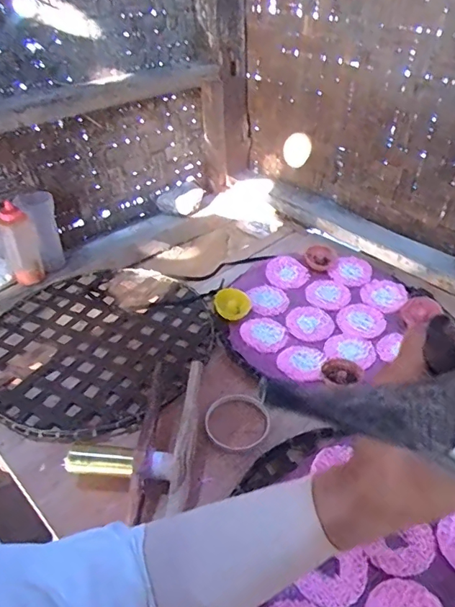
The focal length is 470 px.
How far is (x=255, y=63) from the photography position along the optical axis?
1195 millimetres

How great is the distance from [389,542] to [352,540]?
0.292 metres

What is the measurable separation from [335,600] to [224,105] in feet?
3.744

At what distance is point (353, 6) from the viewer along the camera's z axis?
3.244 feet

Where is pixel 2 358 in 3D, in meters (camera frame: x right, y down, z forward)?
(-0.361, 0.088, 0.759)

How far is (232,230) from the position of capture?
1400mm

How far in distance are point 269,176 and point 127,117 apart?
1.380ft

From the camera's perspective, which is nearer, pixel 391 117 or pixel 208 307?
pixel 208 307

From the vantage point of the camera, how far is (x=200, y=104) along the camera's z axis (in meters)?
1.287

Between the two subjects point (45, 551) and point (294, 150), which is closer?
point (45, 551)

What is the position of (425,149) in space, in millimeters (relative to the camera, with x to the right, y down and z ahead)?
(427, -332, 1009)

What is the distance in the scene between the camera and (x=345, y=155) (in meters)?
1.131

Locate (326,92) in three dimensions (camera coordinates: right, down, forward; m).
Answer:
(0.234, -0.498, 1.106)

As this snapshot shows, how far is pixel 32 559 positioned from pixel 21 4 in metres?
1.075

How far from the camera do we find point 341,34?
1.031 metres

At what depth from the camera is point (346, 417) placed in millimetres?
218

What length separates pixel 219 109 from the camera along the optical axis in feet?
4.172

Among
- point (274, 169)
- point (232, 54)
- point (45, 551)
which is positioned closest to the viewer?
point (45, 551)

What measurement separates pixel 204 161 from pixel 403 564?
45.55 inches

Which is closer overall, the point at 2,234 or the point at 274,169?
the point at 2,234

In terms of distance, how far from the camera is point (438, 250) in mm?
1062

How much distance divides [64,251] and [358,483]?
3.225 ft

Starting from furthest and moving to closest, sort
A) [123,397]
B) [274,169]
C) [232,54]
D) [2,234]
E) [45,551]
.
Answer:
[274,169] > [232,54] > [2,234] > [123,397] > [45,551]
